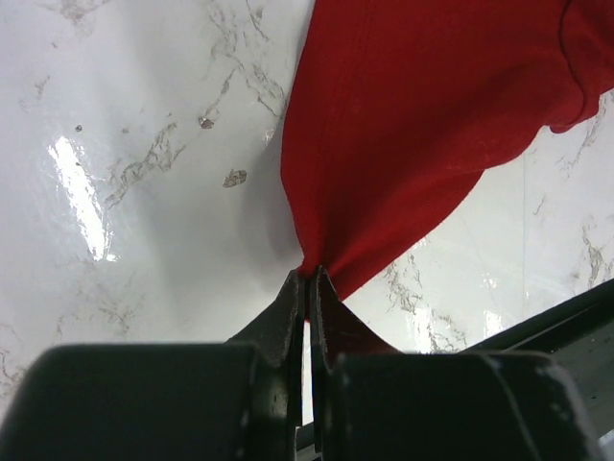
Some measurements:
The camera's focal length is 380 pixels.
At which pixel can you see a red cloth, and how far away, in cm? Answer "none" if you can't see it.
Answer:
(413,115), 18 cm
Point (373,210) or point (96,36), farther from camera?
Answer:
point (373,210)
